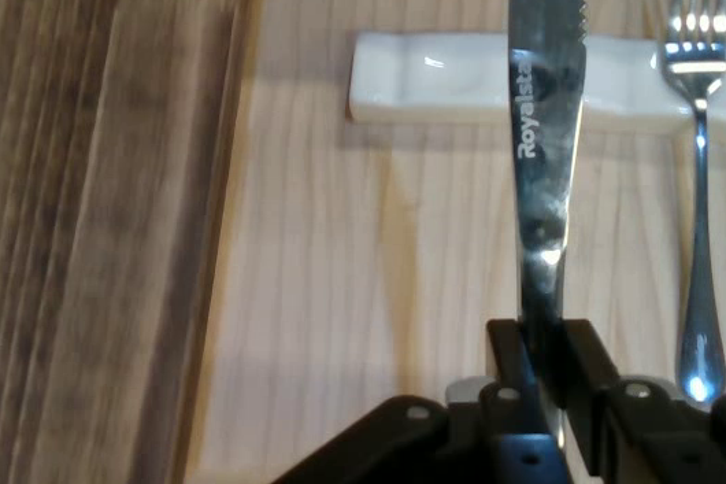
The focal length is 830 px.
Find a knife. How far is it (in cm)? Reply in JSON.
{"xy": [545, 13], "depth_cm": 16.9}
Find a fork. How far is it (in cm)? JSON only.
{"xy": [695, 50], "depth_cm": 38.8}
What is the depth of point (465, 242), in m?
0.40
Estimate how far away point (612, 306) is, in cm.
38.8
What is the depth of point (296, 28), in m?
0.44
